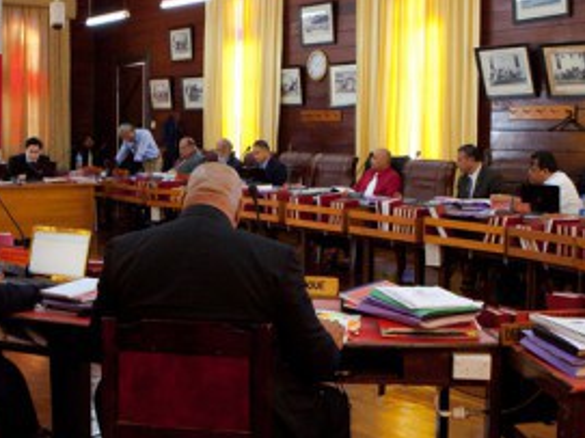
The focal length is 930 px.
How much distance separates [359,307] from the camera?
9.46ft

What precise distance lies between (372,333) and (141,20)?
38.7 feet

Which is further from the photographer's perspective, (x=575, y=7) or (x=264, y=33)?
(x=264, y=33)

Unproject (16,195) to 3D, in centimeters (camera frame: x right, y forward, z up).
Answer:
(-269, 887, 23)

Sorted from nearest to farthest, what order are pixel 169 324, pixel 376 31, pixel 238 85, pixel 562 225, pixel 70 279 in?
pixel 169 324
pixel 70 279
pixel 562 225
pixel 376 31
pixel 238 85

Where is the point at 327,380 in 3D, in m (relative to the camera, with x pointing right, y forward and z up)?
(0.08, 2.33, -0.40)

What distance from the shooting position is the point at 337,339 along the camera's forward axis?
246cm

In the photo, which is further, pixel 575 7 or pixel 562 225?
pixel 575 7

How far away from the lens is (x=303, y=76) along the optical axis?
10834 mm

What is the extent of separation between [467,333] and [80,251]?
1.49 m

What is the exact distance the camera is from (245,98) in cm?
1164

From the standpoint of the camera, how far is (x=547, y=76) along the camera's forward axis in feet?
26.9

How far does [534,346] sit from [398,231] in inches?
147

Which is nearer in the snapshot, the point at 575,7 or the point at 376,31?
the point at 575,7

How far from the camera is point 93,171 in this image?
10.7m

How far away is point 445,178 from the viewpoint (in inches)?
310

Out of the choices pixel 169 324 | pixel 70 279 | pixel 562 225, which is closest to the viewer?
pixel 169 324

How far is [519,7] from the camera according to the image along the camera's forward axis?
8.36 metres

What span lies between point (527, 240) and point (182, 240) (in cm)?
365

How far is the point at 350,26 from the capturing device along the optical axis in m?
10.2

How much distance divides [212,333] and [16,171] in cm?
845

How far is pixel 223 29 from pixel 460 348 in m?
9.74

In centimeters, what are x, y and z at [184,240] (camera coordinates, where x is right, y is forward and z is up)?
(-25, 218, -5)
